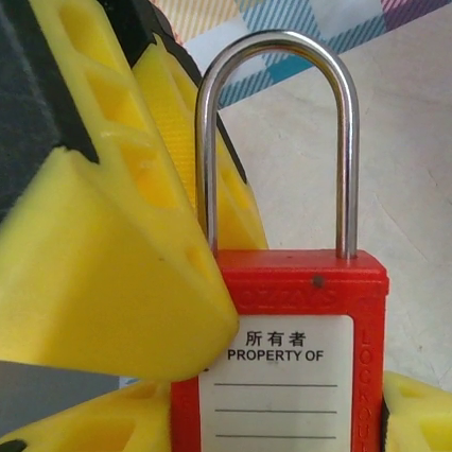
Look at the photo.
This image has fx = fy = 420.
Input: Does the steel shackle located at 347,153 come before or after the image centre in a right-to-left scan?
[1] before
[2] after
Output: 1
Input: Is the steel shackle located at 347,153 neither right of the centre nor in the exact middle of the photo?
[1] no
[2] yes
Output: 1
